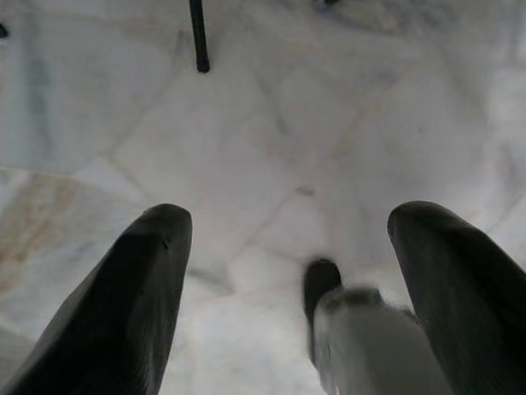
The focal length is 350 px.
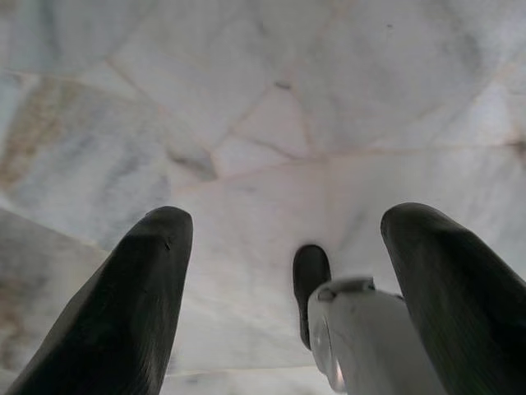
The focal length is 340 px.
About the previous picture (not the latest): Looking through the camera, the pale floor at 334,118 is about 62.7 cm away.
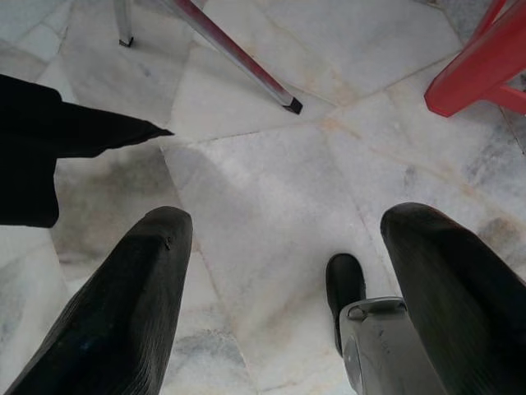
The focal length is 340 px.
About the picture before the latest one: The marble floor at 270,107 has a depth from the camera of 65.6 cm.
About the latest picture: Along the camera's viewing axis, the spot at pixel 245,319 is 64.8 cm out.
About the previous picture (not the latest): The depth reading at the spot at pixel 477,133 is 62.2 cm.
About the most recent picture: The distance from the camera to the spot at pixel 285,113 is 66.7 cm.
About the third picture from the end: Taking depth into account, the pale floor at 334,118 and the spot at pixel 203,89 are 24.6 cm apart.
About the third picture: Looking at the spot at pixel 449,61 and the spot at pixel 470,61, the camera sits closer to the spot at pixel 470,61.
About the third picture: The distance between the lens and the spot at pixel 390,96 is 64.4 cm.
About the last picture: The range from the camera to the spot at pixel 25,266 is 72.4 cm.
